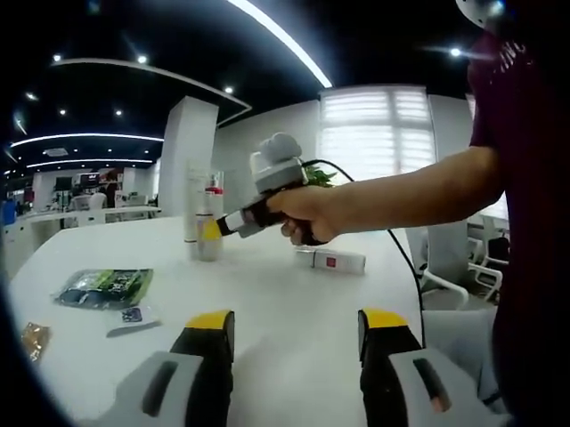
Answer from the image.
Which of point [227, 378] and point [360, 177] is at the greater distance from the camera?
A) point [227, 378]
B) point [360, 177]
B
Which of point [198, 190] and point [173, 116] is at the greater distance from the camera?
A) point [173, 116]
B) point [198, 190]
A
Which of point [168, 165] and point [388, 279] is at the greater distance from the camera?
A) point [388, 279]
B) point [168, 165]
B
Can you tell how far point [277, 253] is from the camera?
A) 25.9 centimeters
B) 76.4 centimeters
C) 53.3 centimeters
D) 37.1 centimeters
D
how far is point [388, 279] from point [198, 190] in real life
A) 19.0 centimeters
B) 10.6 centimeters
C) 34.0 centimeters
C
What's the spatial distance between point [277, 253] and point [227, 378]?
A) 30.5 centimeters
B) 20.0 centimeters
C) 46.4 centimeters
A
